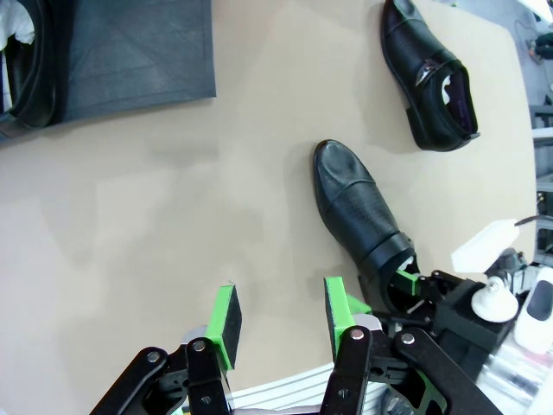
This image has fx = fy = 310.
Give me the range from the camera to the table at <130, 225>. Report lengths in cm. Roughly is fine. 34 cm
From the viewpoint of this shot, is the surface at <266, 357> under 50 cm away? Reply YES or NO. YES
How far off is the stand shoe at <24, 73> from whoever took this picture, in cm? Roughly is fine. 17 cm
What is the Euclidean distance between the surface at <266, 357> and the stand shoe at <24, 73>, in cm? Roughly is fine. 44 cm
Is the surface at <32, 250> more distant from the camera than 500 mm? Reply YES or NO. NO
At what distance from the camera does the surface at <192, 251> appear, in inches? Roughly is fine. 15 in
